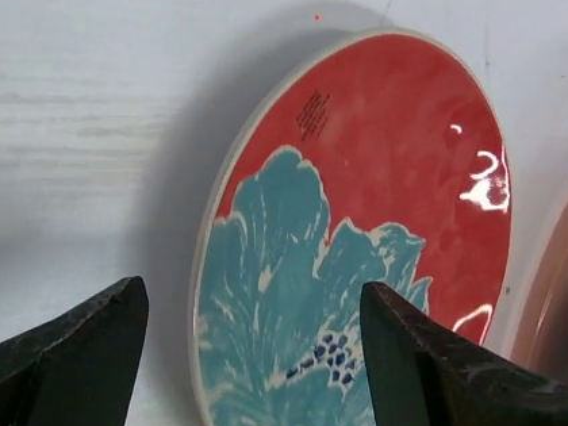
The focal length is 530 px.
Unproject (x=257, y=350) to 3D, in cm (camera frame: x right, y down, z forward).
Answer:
(-1.1, 5.6, 21.5)

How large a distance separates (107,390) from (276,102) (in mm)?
111

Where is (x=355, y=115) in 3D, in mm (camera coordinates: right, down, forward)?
(30, -42, 230)

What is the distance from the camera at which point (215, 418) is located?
0.192 meters

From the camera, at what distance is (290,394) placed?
23.2 centimetres

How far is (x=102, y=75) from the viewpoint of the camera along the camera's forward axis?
17.4 cm

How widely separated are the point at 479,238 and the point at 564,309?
0.613 feet

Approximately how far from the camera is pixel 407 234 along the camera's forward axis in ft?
0.902

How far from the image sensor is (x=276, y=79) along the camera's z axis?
22.1 cm

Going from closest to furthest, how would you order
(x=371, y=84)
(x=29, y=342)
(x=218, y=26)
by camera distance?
(x=29, y=342) → (x=218, y=26) → (x=371, y=84)

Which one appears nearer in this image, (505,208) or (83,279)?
(83,279)

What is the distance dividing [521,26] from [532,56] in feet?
0.080

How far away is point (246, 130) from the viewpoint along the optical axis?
0.181m

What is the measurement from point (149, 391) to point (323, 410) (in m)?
0.089

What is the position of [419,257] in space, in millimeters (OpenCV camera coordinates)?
(72, 24, 284)

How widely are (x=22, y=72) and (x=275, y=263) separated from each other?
0.374ft

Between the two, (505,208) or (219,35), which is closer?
(219,35)

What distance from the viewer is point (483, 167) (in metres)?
0.290

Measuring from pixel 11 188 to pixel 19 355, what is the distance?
0.287 ft

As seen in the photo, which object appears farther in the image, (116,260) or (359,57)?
(359,57)

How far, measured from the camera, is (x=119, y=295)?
0.127 meters

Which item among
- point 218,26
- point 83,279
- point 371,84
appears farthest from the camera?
point 371,84

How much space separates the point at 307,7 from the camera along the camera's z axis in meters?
0.226
